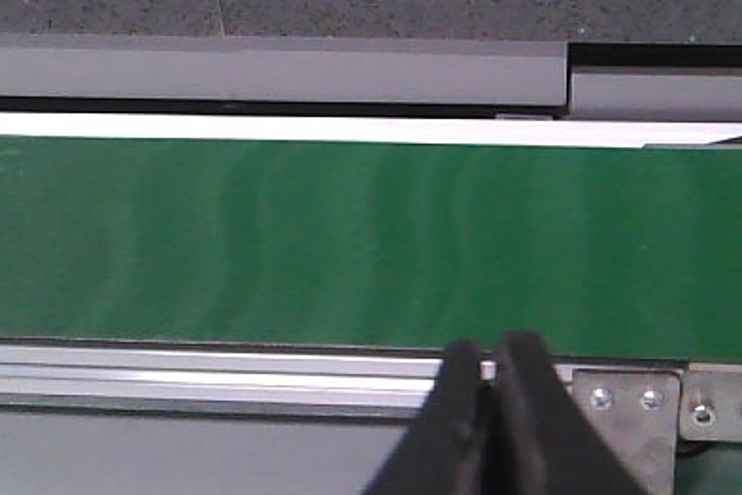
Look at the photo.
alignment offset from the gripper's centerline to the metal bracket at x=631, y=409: right by 4.3 centimetres, down by 10.9 centimetres
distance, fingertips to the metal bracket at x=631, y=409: 19.2 centimetres
